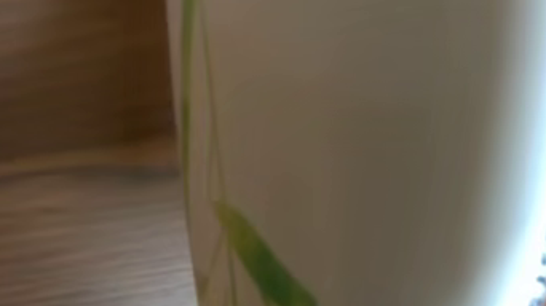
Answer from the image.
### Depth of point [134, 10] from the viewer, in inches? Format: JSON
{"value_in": 6.9}

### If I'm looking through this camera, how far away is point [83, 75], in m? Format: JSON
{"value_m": 0.178}

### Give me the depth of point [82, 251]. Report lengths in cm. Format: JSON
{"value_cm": 19.4}

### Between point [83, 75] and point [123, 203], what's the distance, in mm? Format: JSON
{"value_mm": 47}

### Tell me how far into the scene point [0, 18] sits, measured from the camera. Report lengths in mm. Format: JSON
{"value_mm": 169}

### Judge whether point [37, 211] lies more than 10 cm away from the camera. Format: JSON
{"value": true}

